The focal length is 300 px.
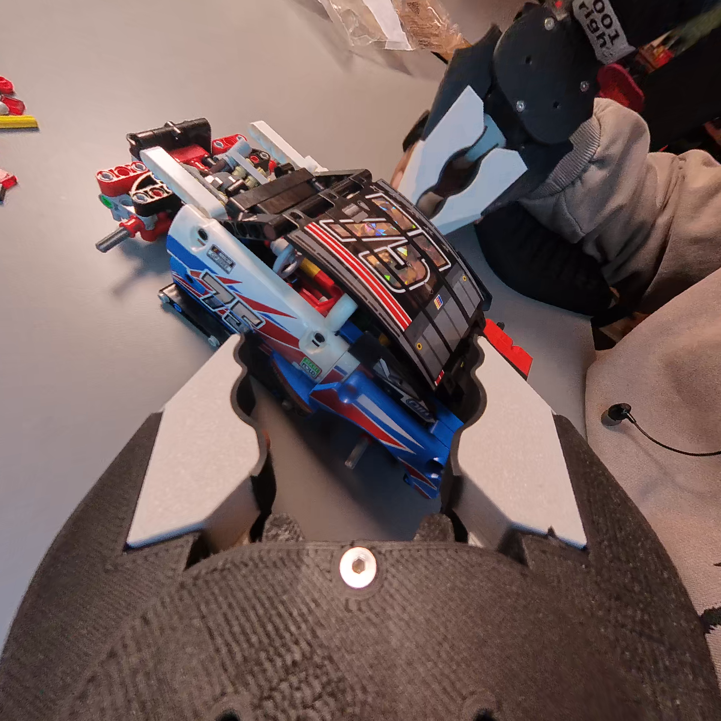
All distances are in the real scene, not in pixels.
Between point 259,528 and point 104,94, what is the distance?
0.268 metres

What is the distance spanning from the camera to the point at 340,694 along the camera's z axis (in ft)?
0.125

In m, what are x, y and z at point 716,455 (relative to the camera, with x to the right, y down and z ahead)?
(0.242, 0.065, 0.205)

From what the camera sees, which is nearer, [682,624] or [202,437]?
[682,624]

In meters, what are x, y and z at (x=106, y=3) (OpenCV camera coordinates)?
(-0.183, -0.258, 0.218)

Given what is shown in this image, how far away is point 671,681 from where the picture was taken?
42 millimetres

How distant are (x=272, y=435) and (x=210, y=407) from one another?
64 mm

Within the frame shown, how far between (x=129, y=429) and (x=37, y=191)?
0.422ft

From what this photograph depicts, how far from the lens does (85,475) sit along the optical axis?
0.113 m

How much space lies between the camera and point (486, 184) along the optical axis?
0.201m

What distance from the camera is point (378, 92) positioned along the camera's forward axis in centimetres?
34.3

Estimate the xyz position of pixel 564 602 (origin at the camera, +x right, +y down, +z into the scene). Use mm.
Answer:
(31, 37, 46)

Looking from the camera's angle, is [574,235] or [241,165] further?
[574,235]

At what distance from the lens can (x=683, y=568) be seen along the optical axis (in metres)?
0.190

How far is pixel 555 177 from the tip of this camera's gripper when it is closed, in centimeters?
26.7

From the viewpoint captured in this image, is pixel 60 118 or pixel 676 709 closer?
pixel 676 709

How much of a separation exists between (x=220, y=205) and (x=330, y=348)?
0.076m

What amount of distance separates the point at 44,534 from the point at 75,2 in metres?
0.331

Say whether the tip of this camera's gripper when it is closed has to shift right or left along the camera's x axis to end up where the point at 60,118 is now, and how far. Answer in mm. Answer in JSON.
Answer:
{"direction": "left", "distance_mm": 166}

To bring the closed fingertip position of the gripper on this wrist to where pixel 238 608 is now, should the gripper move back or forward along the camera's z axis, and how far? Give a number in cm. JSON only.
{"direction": "back", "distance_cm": 10.7}

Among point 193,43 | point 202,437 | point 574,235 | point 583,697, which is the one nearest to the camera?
point 583,697

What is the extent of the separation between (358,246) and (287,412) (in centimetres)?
8.8

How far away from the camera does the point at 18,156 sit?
0.491 feet

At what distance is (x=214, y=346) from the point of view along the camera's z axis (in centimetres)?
15.3

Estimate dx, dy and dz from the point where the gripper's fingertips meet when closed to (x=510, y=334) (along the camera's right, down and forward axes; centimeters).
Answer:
(13.0, -0.9, 11.1)

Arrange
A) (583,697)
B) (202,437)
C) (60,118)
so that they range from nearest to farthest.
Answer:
(583,697) → (202,437) → (60,118)

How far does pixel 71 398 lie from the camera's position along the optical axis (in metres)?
0.121
